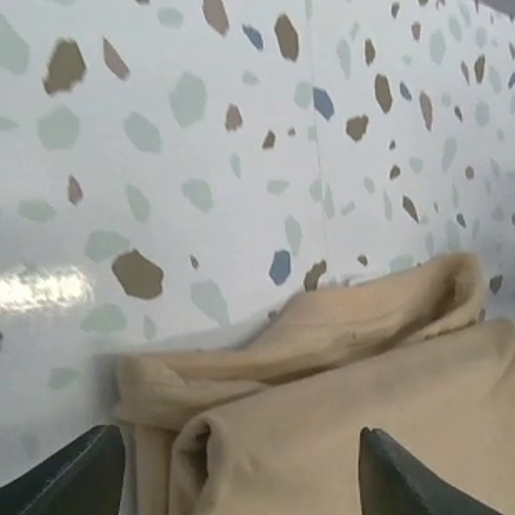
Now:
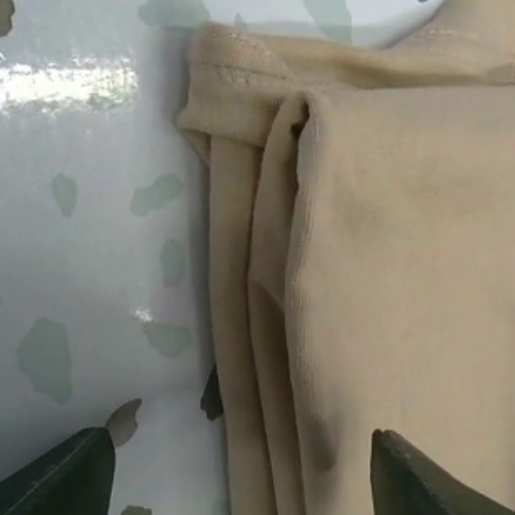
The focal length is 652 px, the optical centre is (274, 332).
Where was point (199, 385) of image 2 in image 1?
out of view
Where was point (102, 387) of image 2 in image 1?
out of view
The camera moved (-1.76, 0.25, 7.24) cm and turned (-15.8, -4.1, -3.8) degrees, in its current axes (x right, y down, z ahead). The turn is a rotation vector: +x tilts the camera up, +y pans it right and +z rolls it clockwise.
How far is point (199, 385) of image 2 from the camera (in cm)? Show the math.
Same point in image 1: out of view, so can't triangulate
Depth ≈ 16.7 cm
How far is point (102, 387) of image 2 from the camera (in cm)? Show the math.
Same point in image 1: out of view, so can't triangulate
Depth ≈ 14.9 cm
